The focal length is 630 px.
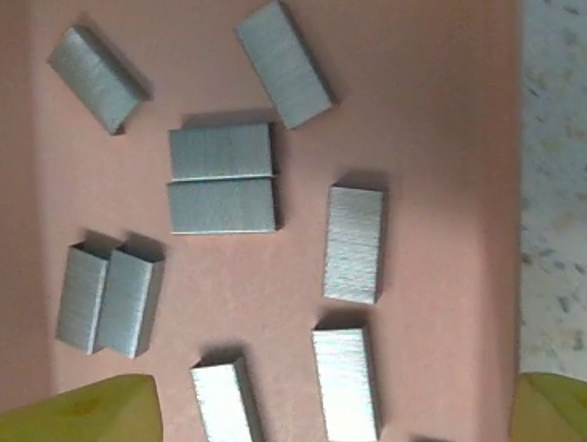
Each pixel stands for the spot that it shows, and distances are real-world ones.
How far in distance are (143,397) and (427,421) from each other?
0.08 m

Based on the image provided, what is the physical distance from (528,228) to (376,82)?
0.148 ft

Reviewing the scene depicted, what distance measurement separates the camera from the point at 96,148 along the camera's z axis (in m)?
0.16

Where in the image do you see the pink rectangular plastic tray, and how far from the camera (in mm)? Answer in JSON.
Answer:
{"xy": [503, 103], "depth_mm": 126}

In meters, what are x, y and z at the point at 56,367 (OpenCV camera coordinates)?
(-0.065, 0.040, 0.178)

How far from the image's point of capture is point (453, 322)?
0.453ft

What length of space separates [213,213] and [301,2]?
5.3 cm

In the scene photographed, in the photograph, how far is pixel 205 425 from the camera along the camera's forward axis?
16.2 centimetres

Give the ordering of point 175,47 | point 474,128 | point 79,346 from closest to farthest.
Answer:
point 474,128 < point 175,47 < point 79,346

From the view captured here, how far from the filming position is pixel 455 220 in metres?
0.13

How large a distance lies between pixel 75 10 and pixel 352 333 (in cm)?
10.6

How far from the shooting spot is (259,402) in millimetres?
160

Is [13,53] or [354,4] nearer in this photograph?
[354,4]

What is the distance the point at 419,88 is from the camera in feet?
0.43

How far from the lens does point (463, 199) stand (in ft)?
0.43

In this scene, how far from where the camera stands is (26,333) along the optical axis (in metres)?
0.17

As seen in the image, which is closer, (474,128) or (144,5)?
(474,128)

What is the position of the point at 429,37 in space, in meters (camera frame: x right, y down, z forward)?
(0.029, -0.038, 0.128)
